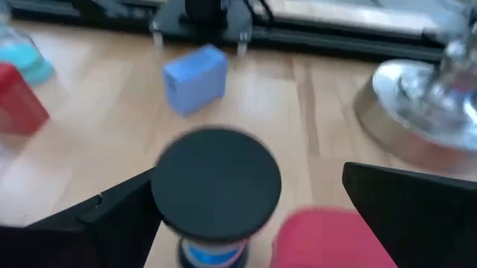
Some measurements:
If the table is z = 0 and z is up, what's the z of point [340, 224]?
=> 60 millimeters
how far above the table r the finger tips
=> 83 millimeters
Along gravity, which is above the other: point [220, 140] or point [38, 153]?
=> Point [220, 140]
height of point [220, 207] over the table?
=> 101 millimeters
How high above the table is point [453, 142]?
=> 33 millimeters
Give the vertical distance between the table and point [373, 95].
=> 27 millimeters
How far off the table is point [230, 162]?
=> 101 millimeters
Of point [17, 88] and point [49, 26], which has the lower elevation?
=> Point [49, 26]
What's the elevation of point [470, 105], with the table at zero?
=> 49 millimeters
